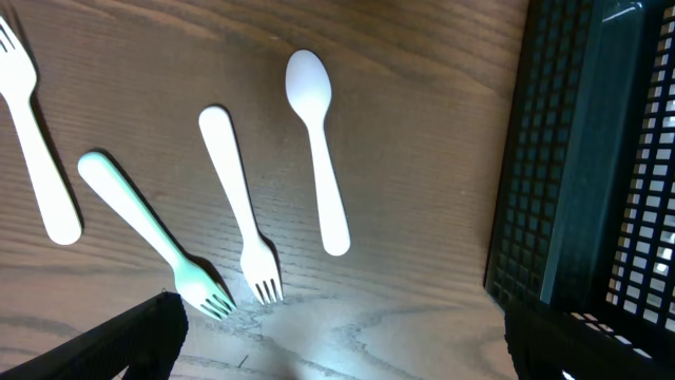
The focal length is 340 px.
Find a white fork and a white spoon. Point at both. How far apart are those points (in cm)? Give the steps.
White fork: pixel (258, 263), depth ≈ 27.1 cm
White spoon: pixel (308, 82), depth ≈ 25.8 cm
Difference across the image ≈ 14.4 cm
Depth difference = 27.1 - 25.8 = 1.3 cm
Total distance = √(difference across the image² + depth difference²) = √(14.4² + 1.3²) = 14.5 cm
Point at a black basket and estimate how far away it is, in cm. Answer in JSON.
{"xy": [582, 244], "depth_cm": 30.0}
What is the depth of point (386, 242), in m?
0.29
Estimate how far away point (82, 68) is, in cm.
24.3
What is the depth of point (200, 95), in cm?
25.5
